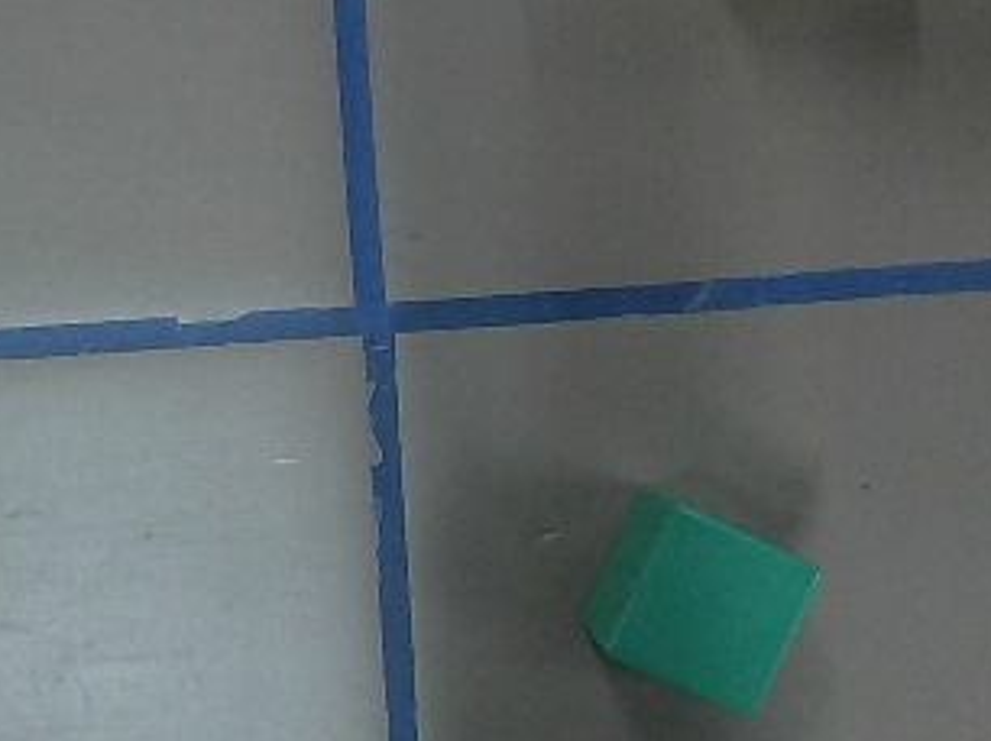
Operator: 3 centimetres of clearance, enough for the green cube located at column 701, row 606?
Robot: no
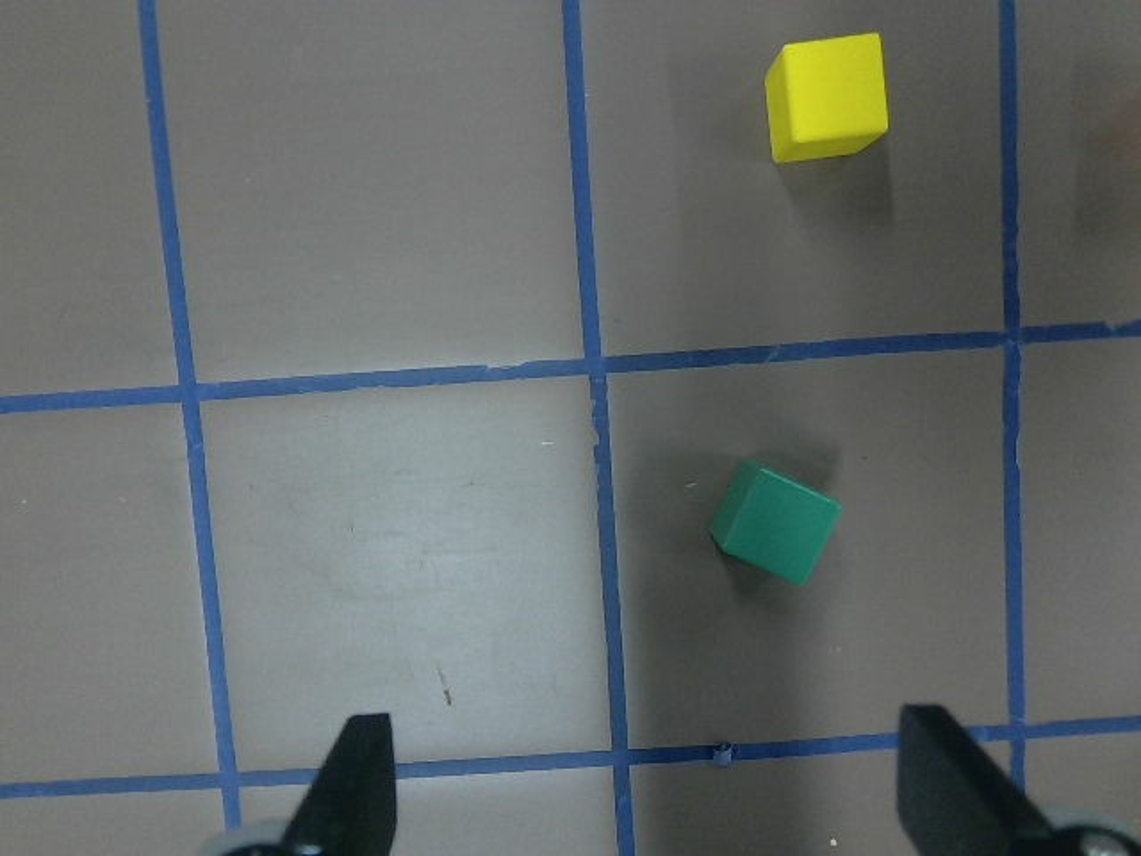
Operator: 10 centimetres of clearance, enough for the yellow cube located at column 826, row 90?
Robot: yes
